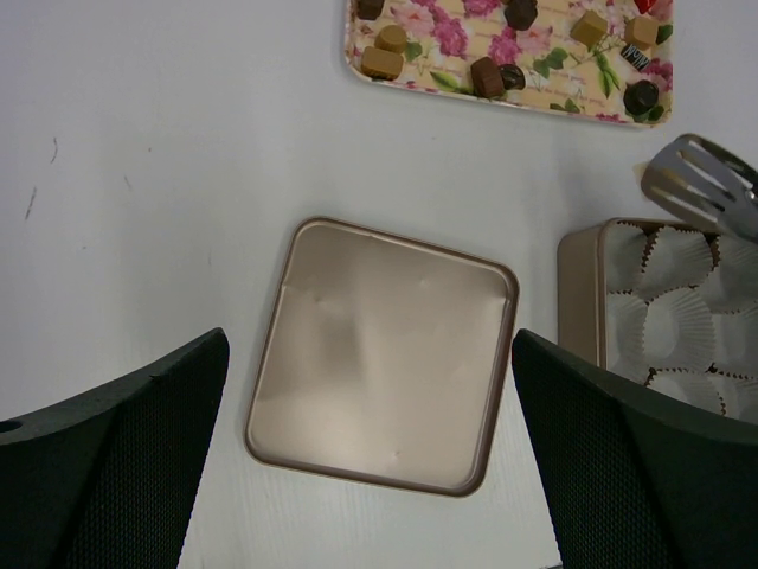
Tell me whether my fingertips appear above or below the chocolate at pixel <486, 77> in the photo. Below
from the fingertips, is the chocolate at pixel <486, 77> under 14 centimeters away No
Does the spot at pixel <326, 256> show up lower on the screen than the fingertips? No
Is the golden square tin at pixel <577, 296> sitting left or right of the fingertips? Right
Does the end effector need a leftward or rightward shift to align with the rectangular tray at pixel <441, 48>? Right
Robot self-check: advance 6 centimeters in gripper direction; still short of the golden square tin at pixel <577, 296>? Yes
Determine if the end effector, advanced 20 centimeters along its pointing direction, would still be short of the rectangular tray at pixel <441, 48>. Yes
